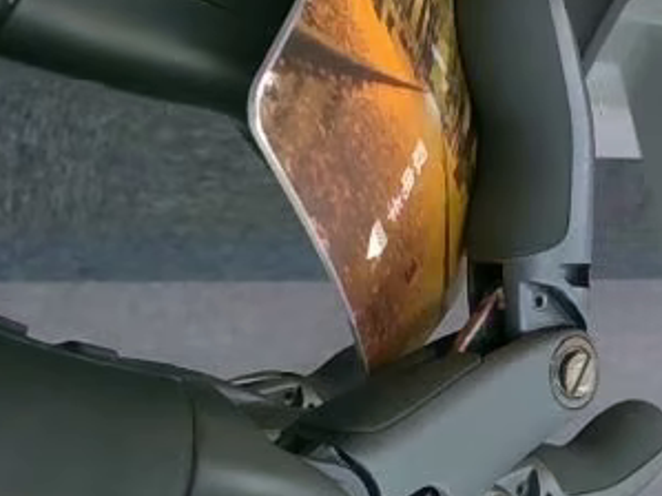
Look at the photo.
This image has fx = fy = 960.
Operator: Depth of the spot at column 63, row 142 from the viewer in meters? Reply in plain English.
Robot: Estimated at 1.29 metres.
Operator: Determine the additional camera distance of the spot at column 614, row 253 over the spot at column 91, row 215. (in meters) Reply in plain English.
Robot: The gap is 0.34 metres.
Operator: Can you tell how far the spot at column 102, row 326 is from the camera in meters? Reply in plain English.
Robot: Approximately 1.59 metres.
Operator: Range to the spot at column 131, row 315 in meters? Reply in plain English.
Robot: Maybe 1.58 metres.
Operator: Checking: how far is the spot at column 40, row 136 from my camera right now in meters? Reply in plain English.
Robot: It's about 1.27 metres away.
